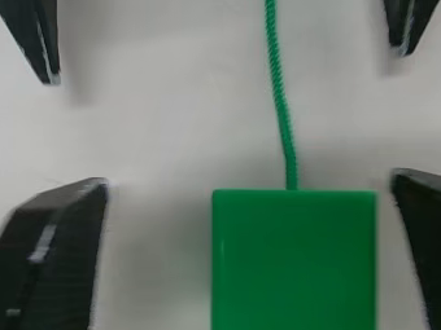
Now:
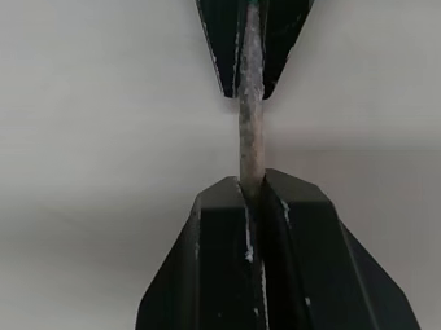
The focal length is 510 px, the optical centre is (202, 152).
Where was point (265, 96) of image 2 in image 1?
moved
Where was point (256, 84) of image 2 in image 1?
moved
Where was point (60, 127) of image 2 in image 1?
[49, 105]
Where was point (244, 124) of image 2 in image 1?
moved
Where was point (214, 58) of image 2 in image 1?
moved
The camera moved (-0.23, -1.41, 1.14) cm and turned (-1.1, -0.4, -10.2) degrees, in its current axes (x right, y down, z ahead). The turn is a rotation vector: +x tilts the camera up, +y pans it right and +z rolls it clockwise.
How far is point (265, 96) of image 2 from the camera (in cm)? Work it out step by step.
In image 1: it moved, so can't triangulate
Depth ≈ 9.8 cm
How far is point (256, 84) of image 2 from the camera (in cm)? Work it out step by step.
In image 1: it moved, so can't triangulate
Depth ≈ 9.5 cm
